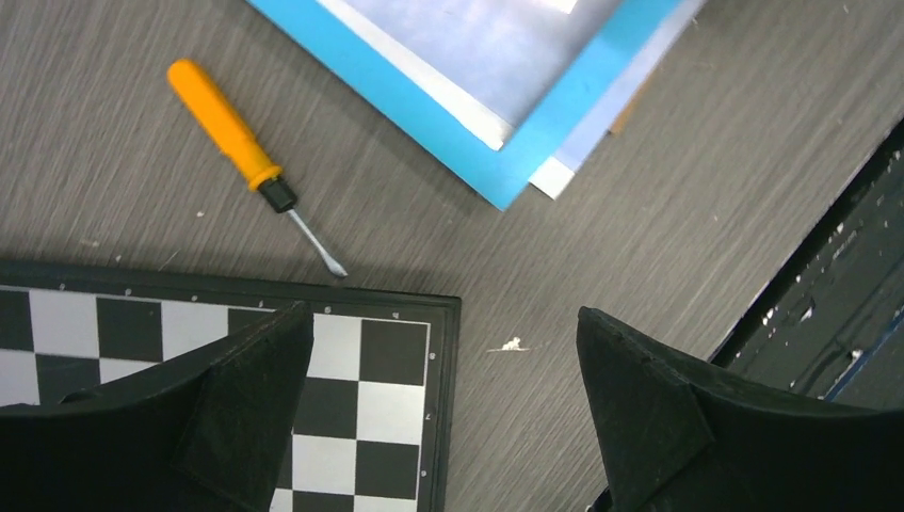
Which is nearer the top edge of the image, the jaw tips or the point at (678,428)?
the jaw tips
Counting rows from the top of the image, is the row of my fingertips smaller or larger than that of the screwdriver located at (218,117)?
larger
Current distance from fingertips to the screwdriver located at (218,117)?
about 164 mm
